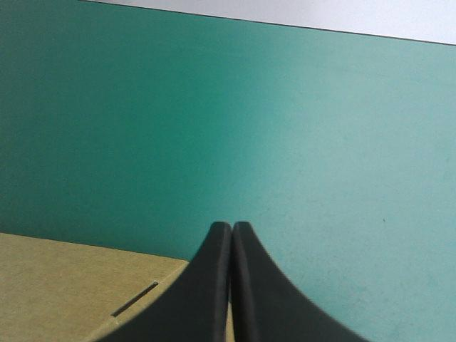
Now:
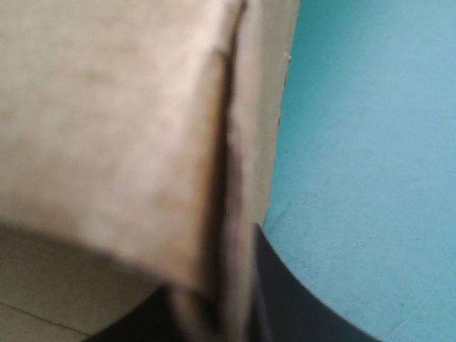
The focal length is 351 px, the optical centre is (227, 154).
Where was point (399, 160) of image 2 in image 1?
[275, 198]
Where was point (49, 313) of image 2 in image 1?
out of view
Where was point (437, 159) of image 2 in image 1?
[298, 192]
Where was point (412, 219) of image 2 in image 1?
[285, 239]
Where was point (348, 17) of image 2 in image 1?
[234, 88]
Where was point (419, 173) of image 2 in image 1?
[288, 205]
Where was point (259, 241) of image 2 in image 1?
on the gripper
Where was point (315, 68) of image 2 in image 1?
[217, 137]
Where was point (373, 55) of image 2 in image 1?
[254, 118]
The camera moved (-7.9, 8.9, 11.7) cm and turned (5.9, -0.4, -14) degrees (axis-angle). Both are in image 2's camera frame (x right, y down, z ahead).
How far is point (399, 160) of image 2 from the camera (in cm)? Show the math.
In image 1: (275, 198)
Lens distortion: small
Without the rotation = (275, 198) rotated by (-5.9, 0.4, 14) degrees = (262, 246)
Parallax in x = 262 - 399 = -137 px
Pixels from centre = 262 - 227 = 35 px
Depth = (focal length × move right - pixels from centre × move ahead) / parallax = (351 × (-7.9) - 35 × 11.7) / (-137) = (-2772.9 - 409.5) / (-137) = -3182.4 / (-137) = 23.2 cm
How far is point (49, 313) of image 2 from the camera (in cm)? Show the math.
In image 1: out of view, so can't triangulate
Depth by eye ≈ 18.1 cm
